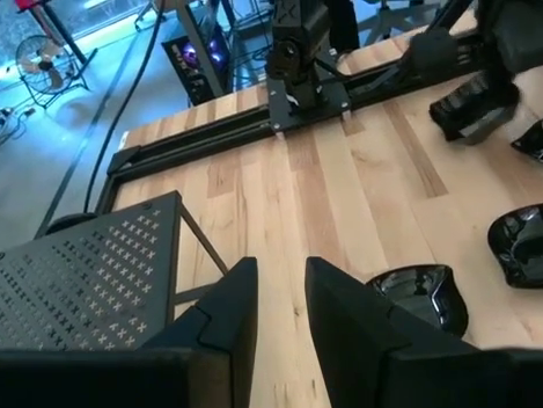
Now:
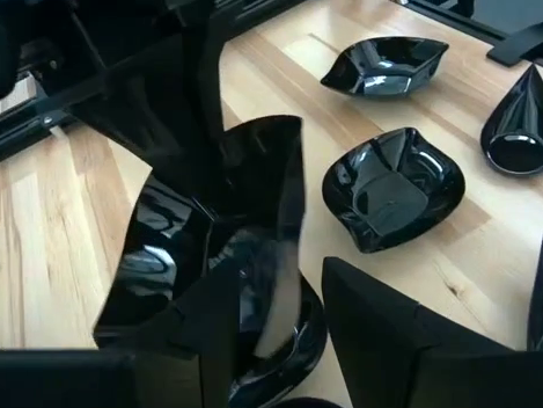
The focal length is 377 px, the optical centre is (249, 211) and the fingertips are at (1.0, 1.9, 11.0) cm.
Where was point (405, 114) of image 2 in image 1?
out of view
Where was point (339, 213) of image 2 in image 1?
[498, 253]
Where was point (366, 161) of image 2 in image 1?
[531, 221]
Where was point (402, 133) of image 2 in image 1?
out of view
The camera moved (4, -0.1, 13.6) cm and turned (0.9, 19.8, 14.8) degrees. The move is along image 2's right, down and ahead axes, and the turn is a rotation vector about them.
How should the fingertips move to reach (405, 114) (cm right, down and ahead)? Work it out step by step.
Match in image 1: out of view, so can't triangulate
Depth by eye ≈ 32.4 cm
Right of the camera ≈ 13.6 cm
Down from the camera ≈ -8.4 cm
From the fingertips = (right, down, depth) - fingertips = (13.6, -8.4, 32.4) - (1.0, 1.9, 11.0) = (12.6, -10.3, 21.4) cm
Is that point where the fingertips would close? no
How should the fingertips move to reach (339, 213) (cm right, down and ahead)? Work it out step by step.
Match in image 1: (498, 253)
Lens distortion: small
Without the rotation = (498, 253) rotated by (-0.9, -19.8, -14.8) degrees = (344, 212)
Disparity in x = 344 - 339 = 5 px, too small to triangulate
Depth by eye ≈ 25.3 cm
Right of the camera = (x - centre x) * depth / focal length = (339 - 249) * 25.3 / 377 = 6.0 cm
Down from the camera = (y - centre y) * depth / focal length = (213 - 211) * 25.3 / 377 = 0.1 cm
From the fingertips = (right, down, depth) - fingertips = (6.0, 0.1, 25.3) - (1.0, 1.9, 11.0) = (5.0, -1.8, 14.3) cm
Is that point where the fingertips would close? no
